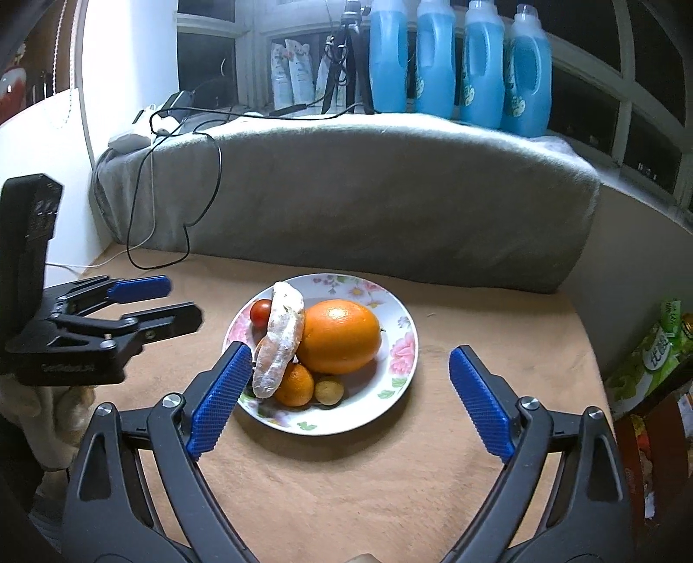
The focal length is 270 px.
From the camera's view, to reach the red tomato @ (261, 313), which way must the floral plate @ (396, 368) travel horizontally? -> left
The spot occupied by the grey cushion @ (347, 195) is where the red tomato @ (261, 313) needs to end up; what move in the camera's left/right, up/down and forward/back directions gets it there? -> 80 millimeters right, 122 millimeters up, 43 millimeters forward
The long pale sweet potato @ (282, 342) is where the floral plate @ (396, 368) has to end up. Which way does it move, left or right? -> left
